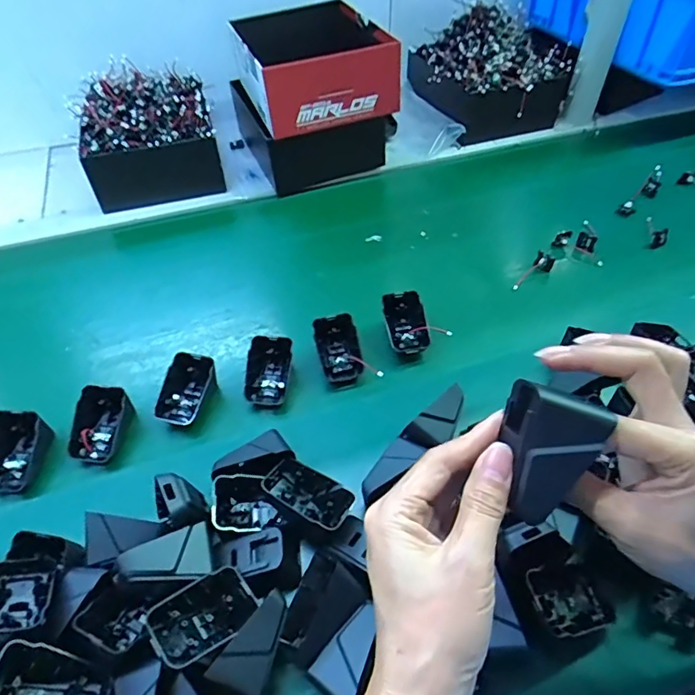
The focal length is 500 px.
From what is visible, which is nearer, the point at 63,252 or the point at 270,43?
the point at 63,252

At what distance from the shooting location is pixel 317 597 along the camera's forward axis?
362 millimetres

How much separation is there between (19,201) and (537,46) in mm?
849

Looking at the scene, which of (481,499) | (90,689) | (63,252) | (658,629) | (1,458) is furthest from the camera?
(63,252)

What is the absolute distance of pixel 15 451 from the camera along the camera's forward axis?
45.9 centimetres

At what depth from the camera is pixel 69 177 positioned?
0.80m

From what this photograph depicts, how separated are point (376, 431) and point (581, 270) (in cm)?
36.8

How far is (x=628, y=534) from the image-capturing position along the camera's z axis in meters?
0.25

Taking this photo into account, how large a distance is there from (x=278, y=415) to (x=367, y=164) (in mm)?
455

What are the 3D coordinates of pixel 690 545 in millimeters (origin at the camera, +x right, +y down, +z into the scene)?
(166, 96, 242)

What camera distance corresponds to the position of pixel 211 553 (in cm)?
38.5

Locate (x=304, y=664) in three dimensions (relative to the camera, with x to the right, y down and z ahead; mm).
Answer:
(-29, 218, 343)

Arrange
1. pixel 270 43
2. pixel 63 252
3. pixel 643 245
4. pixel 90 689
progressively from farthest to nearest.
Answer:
pixel 270 43 → pixel 63 252 → pixel 643 245 → pixel 90 689

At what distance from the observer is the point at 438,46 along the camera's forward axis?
0.87 meters

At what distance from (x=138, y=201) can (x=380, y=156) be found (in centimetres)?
37.0

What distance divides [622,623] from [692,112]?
957mm

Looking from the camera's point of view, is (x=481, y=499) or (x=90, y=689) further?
(x=90, y=689)

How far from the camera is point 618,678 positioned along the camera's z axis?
0.35 meters

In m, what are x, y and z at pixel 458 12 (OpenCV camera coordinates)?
(0.192, -0.577, 0.859)

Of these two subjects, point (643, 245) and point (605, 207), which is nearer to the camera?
point (643, 245)

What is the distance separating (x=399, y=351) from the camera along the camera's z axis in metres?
0.53

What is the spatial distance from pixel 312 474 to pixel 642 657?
273 mm

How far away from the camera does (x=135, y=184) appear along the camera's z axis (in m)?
0.71
